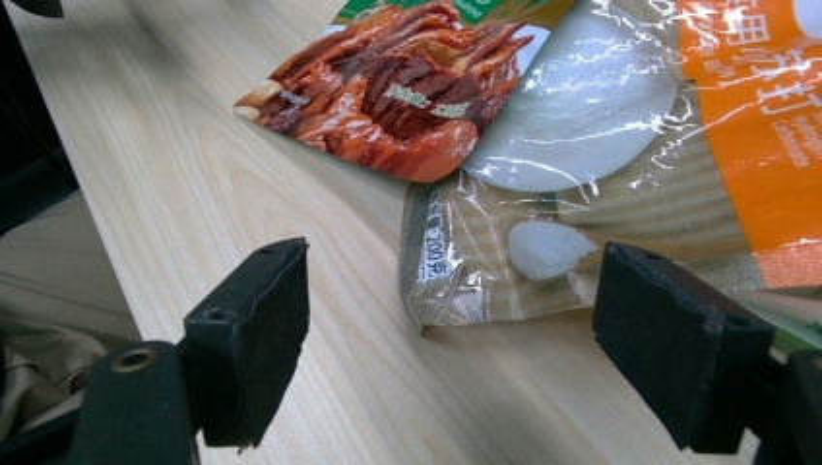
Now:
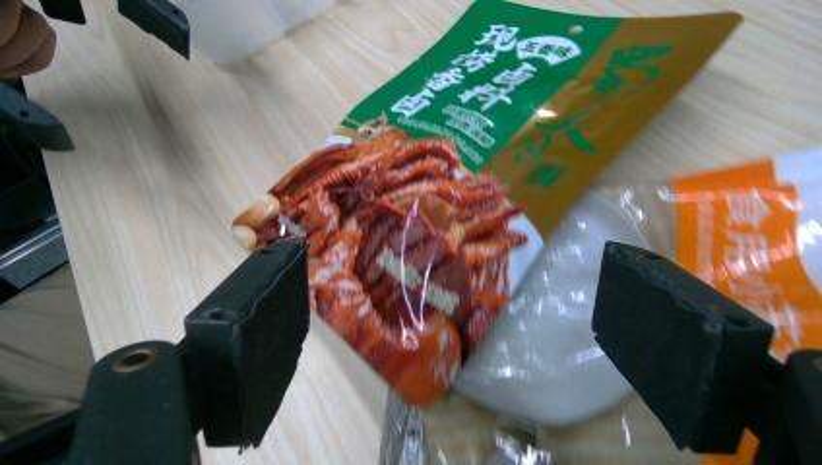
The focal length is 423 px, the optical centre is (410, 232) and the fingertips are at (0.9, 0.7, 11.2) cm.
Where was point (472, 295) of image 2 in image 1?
[482, 93]
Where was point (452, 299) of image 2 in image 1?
[462, 105]
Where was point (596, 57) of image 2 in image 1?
out of view
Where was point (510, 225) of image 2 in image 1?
[515, 36]
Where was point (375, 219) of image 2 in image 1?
[379, 68]
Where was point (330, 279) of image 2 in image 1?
[338, 125]
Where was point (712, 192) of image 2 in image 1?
out of view
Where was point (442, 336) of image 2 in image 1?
[456, 130]
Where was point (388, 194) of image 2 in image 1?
[391, 48]
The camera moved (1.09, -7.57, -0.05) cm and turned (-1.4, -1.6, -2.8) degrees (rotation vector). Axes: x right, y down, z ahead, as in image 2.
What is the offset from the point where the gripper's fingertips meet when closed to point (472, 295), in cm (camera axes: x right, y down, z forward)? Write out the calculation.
Same point in image 1: (482, 93)
Lens distortion: small
Without the rotation = (482, 93) rotated by (1.4, 1.6, 2.8) degrees = (502, 85)
Shift in y = 85 - 295 = -210 px
Pixels from centre = 85 - 232 = -147 px
Depth = (focal length · move down - pixels from centre · move ahead) / shift = (423 · (-7.57) - (-147) · (-0.05)) / (-210) = (-3202.11 - 7.35) / (-210) = -3209.46 / (-210) = 15.3 cm
Right of the camera = (x - centre x) · depth / focal length = (472 - 410) · 15.3 / 423 = 2.2 cm
Down from the camera = (y - centre y) · depth / focal length = (295 - 232) · 15.3 / 423 = 2.3 cm
From the fingertips = (right, down, depth) - fingertips = (2.2, 2.3, 15.3) - (0.9, 0.7, 11.2) = (1.3, 1.6, 4.1) cm
Between the fingers? no
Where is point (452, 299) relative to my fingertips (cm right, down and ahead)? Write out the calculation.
Same point in image 1: (462, 105)
Lens distortion: small
Without the rotation = (462, 105) rotated by (1.4, 1.6, 2.8) degrees = (481, 96)
Shift in y = 96 - 299 = -203 px
Pixels from centre = 96 - 232 = -136 px
Depth = (focal length · move down - pixels from centre · move ahead) / shift = (423 · (-7.57) - (-136) · (-0.05)) / (-203) = (-3202.11 - 6.8) / (-203) = -3208.91 / (-203) = 15.8 cm
Right of the camera = (x - centre x) · depth / focal length = (452 - 410) · 15.8 / 423 = 1.6 cm
Down from the camera = (y - centre y) · depth / focal length = (299 - 232) · 15.8 / 423 = 2.5 cm
From the fingertips = (right, down, depth) - fingertips = (1.6, 2.5, 15.8) - (0.9, 0.7, 11.2) = (0.7, 1.8, 4.6) cm
Between the fingers? no
